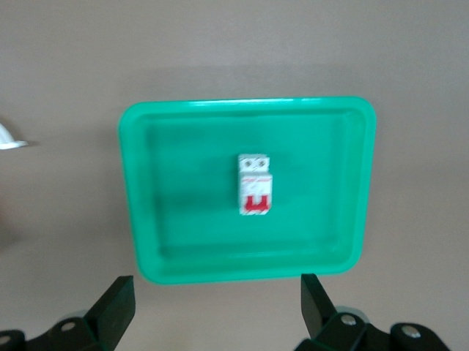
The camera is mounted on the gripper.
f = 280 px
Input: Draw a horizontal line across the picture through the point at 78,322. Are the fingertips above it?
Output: yes
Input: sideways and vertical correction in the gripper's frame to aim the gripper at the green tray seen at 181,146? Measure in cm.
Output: 6.2 cm left, then 7.4 cm up
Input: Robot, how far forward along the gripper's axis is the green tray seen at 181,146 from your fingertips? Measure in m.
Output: about 0.238 m
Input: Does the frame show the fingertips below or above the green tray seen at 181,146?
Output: below
